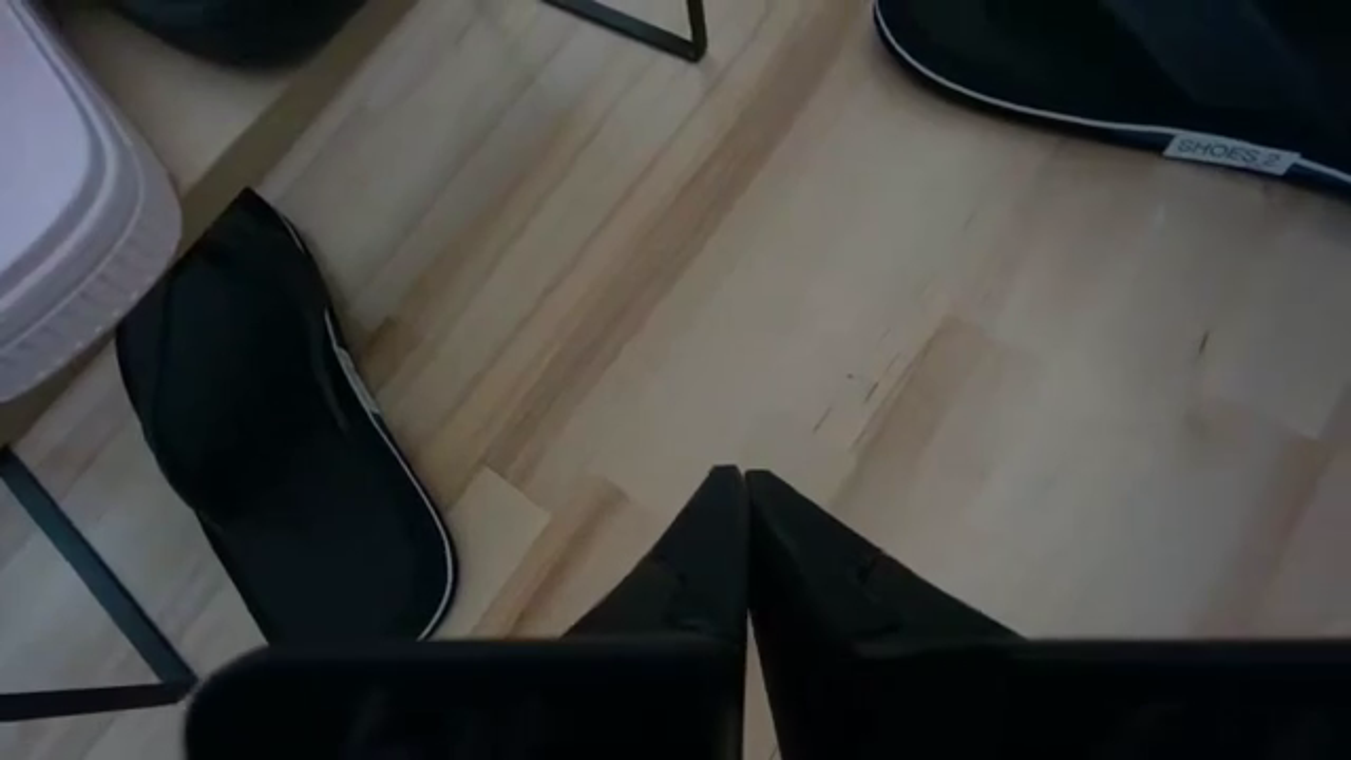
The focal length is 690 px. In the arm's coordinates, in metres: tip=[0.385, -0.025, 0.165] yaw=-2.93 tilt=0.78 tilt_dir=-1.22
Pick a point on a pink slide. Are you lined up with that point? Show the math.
Pink slide: pixel (87, 191)
Spot straight below the gripper: (769, 615)
Offset right in the picture ≈ -0.146 m
Offset up in the picture ≈ 0.077 m
Picture right, in the arm's axes = (cos(yaw), sin(yaw)) = (cos(-2.93), sin(-2.93)) = (-0.978, -0.210)
Picture up, in the arm's axes = (-sin(yaw), cos(yaw)) = (0.210, -0.978)
Move = offset right · picture right + offset up · picture up = -0.146 · (-0.978, -0.210) + 0.077 · (0.210, -0.978) = (0.159, -0.045) m
New position = tip + move = (0.385, -0.025) + (0.159, -0.045) = (0.544, -0.070) m
Length of the move = √(0.159² + (-0.045)²) = 0.165 m
Lined up (within 0.02 m)? 0.165 ≥ 0.02, so no
